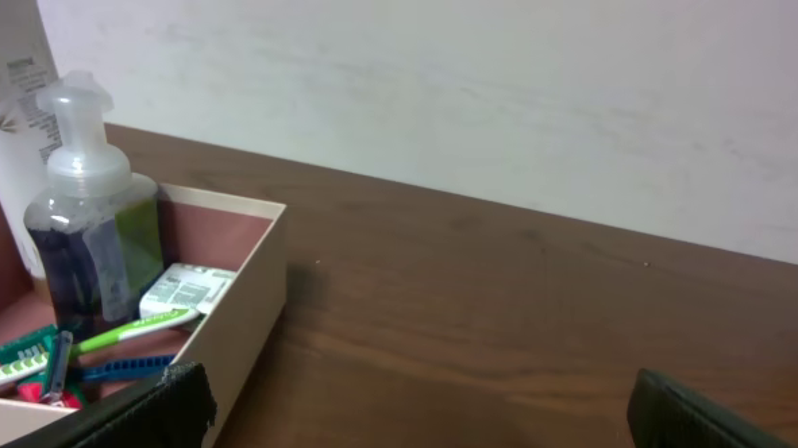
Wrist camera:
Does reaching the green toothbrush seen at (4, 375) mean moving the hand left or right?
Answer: left
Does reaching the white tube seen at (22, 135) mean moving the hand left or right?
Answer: left
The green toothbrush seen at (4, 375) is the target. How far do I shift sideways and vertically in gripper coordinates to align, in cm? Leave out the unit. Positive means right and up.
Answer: -23.6, -10.3
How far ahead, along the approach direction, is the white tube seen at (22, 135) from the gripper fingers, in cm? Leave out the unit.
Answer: 19.0
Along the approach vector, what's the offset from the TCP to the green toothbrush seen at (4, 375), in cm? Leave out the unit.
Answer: 12.1
